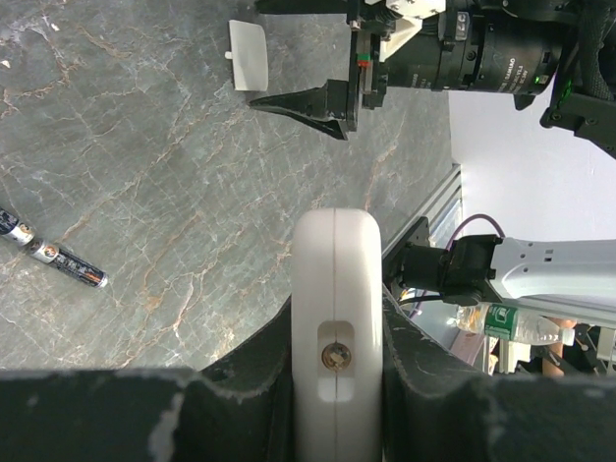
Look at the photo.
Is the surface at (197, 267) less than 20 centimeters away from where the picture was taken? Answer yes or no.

No.

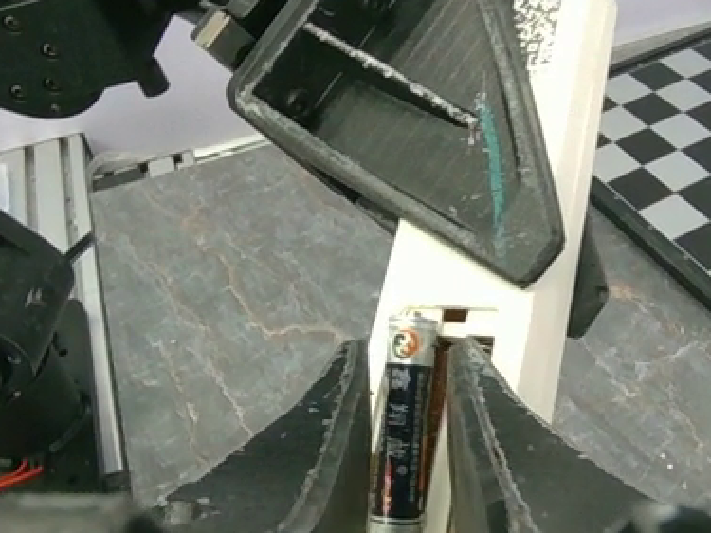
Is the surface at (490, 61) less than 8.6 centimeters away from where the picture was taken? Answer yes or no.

No.

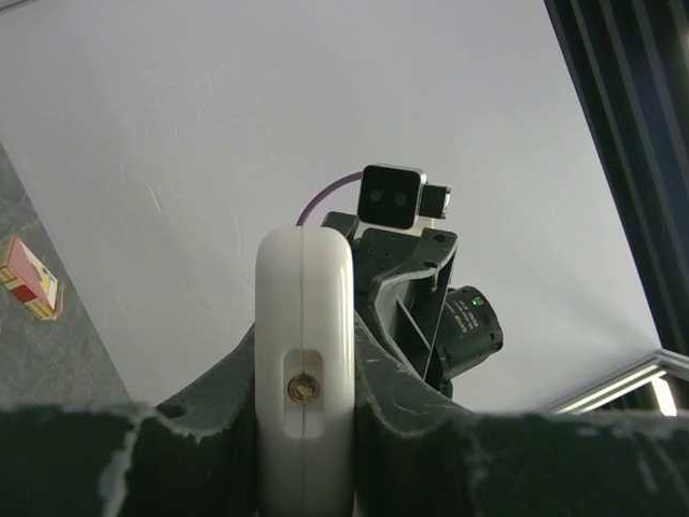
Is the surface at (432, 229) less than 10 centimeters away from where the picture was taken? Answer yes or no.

No.

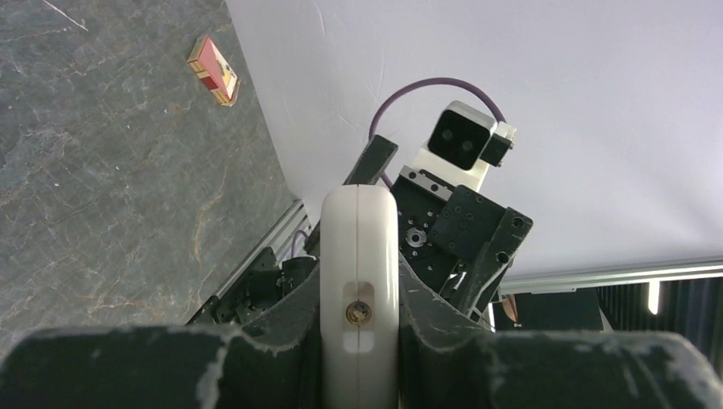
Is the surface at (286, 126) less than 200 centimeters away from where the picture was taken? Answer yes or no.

Yes.

